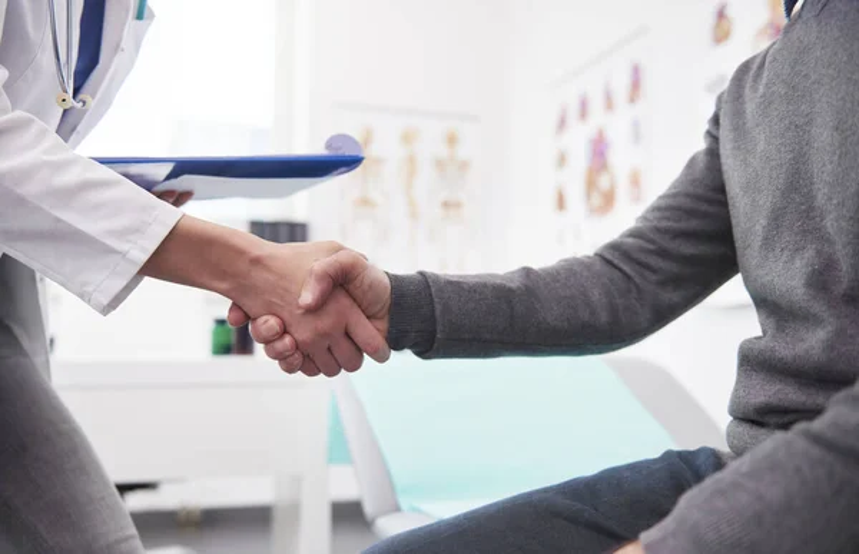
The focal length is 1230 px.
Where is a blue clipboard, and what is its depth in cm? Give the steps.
Pixel: (238, 172)
Endpoints: (98, 161), (358, 166)
Size in the image = √((358 − 98)² + (166 − 161)²) = 260 px
True size ≈ 26.3 cm
Depth = focal length × true size / size in the image = 1230 × 26.3 / 260 = 124.4 cm
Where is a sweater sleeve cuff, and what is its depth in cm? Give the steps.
Pixel: (411, 314)
Endpoints: (408, 275), (417, 354)
Size in the image = √((417 − 408)² + (354 − 275)²) = 80 px
True size ≈ 7.9 cm
Depth = focal length × true size / size in the image = 1230 × 7.9 / 80 = 121.5 cm
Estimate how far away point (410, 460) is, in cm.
165.6
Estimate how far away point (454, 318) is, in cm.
122.1
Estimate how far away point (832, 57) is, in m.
1.107
